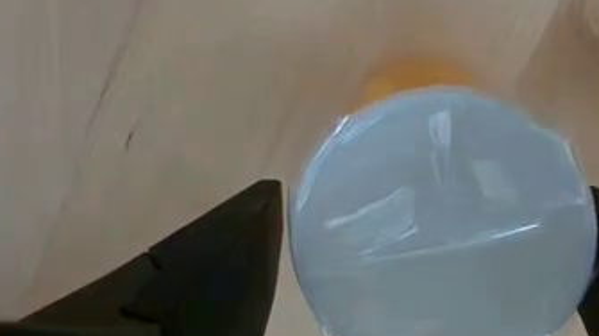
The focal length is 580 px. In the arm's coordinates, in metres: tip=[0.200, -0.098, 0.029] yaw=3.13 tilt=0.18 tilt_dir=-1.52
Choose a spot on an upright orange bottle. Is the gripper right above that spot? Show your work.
Upright orange bottle: pixel (438, 254)
Where the gripper would land: (416, 213)
Offset right in the image ≈ 0.002 m
Offset up in the image ≈ 0.002 m
Image right, in the arm's axes = (cos(yaw), sin(yaw)) = (cos(3.13), sin(3.13)) = (-1.000, 0.012)
Image up, in the arm's axes = (-sin(yaw), cos(yaw)) = (-0.012, -1.000)
Move = offset right · image right + offset up · image up = 0.002 · (-1.000, 0.012) + 0.002 · (-0.012, -1.000) = (-0.002, -0.002) m
Target = tip + move = (0.200, -0.098) + (-0.002, -0.002) = (0.198, -0.100) m
Distance to move = √((-0.002)² + (-0.002)²) = 0.003 m
Lined up (within 0.02 m)? 0.003 < 0.02, so yes
